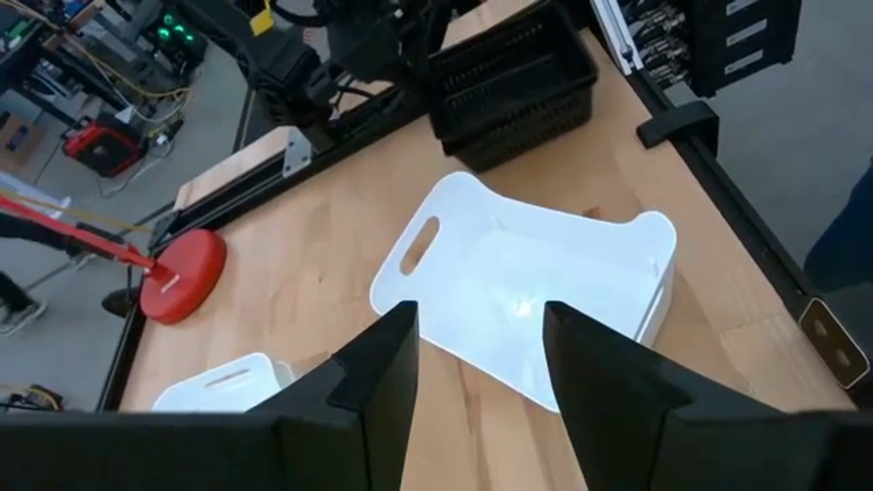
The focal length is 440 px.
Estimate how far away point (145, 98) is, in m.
4.276
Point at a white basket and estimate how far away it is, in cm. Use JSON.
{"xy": [516, 254], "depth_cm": 38.7}
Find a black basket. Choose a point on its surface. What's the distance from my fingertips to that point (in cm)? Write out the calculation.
Where the fingertips would meet: pixel (481, 327), depth ≈ 11.0 cm
Black basket: pixel (516, 75), depth ≈ 50.1 cm
Ahead = object depth - fingertip depth = 50.1 - 11.0 = 39.1 cm
Right of the fingertips ≈ 7.7 cm
Down from the fingertips ≈ -21.7 cm
Straight-line distance = √(ahead² + right² + down²) = √(39.1² + 7.7² + (-21.7)²) = 45.4 cm
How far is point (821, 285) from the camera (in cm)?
27.6
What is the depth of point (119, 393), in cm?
58.5
